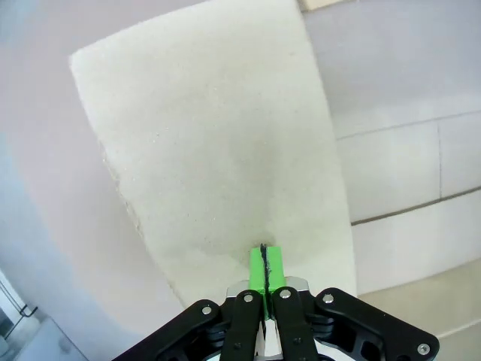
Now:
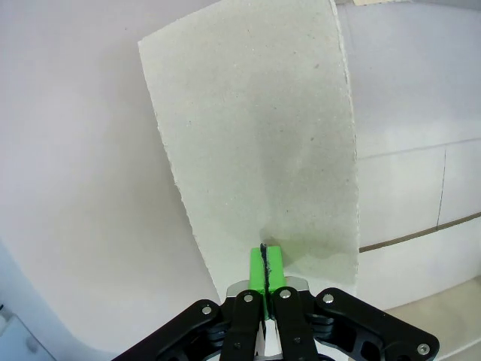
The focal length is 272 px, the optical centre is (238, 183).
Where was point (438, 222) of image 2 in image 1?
[441, 194]
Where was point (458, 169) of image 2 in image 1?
[454, 142]
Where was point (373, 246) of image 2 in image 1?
[377, 217]
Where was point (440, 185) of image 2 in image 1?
[437, 158]
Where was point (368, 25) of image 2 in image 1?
[354, 18]
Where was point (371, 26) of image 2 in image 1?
[356, 19]
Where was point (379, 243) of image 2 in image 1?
[385, 214]
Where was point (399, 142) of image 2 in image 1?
[392, 119]
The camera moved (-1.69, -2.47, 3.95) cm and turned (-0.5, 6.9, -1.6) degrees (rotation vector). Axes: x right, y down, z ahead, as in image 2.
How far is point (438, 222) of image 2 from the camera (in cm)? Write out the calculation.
In image 1: (441, 194)
Lens distortion: too large to triangulate
Depth ≈ 23.0 cm
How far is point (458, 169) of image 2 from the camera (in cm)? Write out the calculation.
In image 1: (454, 142)
Lens distortion: too large to triangulate
Depth ≈ 20.4 cm
